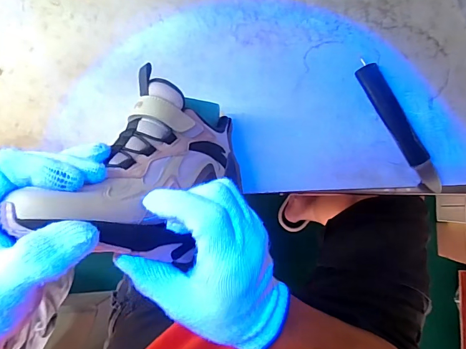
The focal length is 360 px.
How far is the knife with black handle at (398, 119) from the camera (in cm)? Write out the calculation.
Edges: (363, 63), (438, 193)
True size ≈ 17.5 cm
Apparent size = sqrt((438 - 363)^2 + (193 - 63)^2) = 150 px
Depth = focal length * true size / apparent size = 360 * 17.5 / 150 = 42.0 cm
